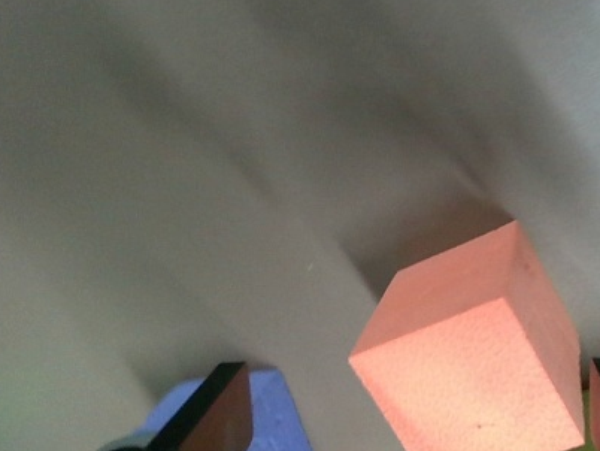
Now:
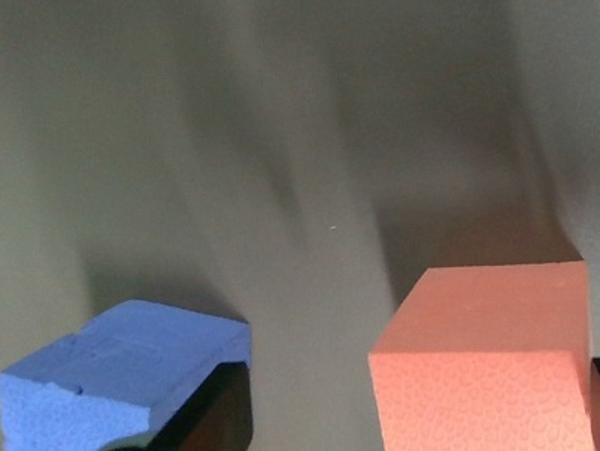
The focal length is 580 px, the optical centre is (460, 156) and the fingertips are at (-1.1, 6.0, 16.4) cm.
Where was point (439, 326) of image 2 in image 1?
[401, 316]
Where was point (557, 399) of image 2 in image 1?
[500, 340]
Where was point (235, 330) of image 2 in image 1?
[267, 378]
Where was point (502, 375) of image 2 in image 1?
[452, 338]
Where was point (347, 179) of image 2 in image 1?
[305, 222]
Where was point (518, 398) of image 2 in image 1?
[471, 351]
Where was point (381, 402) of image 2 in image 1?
[373, 393]
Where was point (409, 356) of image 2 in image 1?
[379, 348]
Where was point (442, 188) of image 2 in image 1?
[385, 204]
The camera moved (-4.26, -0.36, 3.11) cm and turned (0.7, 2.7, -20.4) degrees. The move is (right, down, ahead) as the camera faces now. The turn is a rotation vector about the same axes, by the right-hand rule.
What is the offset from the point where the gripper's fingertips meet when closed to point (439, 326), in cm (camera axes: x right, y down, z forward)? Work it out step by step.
Same point in image 1: (401, 316)
Lens distortion: small
With the camera's turn undone = (401, 316) rotated by (-0.7, -2.7, 20.4) degrees = (319, 289)
Disparity in x = 319 - 439 = -120 px
Pixels from centre = 319 - 460 = -141 px
Depth = (focal length * move right - pixels from centre * move ahead) / disparity = (580 * (-4.26) - (-141) * 3.11) / (-120) = (-2470.8 - (-438.51)) / (-120) = -2032.29 / (-120) = 16.9 cm
Right of the camera = (x - centre x) * depth / focal length = (439 - 460) * 16.9 / 580 = -0.6 cm
Down from the camera = (y - centre y) * depth / focal length = (326 - 156) * 16.9 / 580 = 5.0 cm
Offset = (right, down, depth) - fingertips = (-0.6, 5.0, 16.9) - (-1.1, 6.0, 16.4) = (0.5, -1.0, 0.5) cm
Is that point where the fingertips would close? maybe
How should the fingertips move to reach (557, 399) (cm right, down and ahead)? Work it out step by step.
Same point in image 1: (500, 340)
Lens distortion: small
With the camera's turn undone = (500, 340) rotated by (-0.7, -2.7, 20.4) degrees = (405, 345)
Disparity in x = 405 - 557 = -152 px
Pixels from centre = 405 - 460 = -55 px
Depth = (focal length * move right - pixels from centre * move ahead) / disparity = (580 * (-4.26) - (-55) * 3.11) / (-152) = (-2470.8 - (-171.05)) / (-152) = -2299.75 / (-152) = 15.1 cm
Right of the camera = (x - centre x) * depth / focal length = (557 - 460) * 15.1 / 580 = 2.5 cm
Down from the camera = (y - centre y) * depth / focal length = (399 - 156) * 15.1 / 580 = 6.3 cm
Offset = (right, down, depth) - fingertips = (2.5, 6.3, 15.1) - (-1.1, 6.0, 16.4) = (3.6, 0.3, -1.3) cm
Is that point where the fingertips would close? maybe
